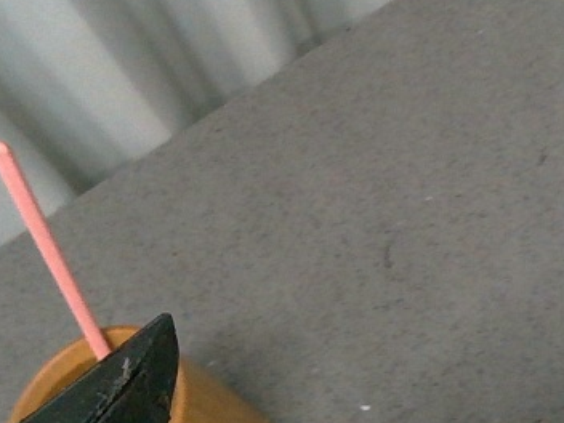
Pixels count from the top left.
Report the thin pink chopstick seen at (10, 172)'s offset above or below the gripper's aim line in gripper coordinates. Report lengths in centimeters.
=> The TCP, moving up or down in the gripper frame to center on the thin pink chopstick seen at (10, 172), needs to go 4.9cm down.
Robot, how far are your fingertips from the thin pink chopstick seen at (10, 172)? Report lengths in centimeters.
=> The fingertips are 21.3cm from the thin pink chopstick seen at (10, 172).
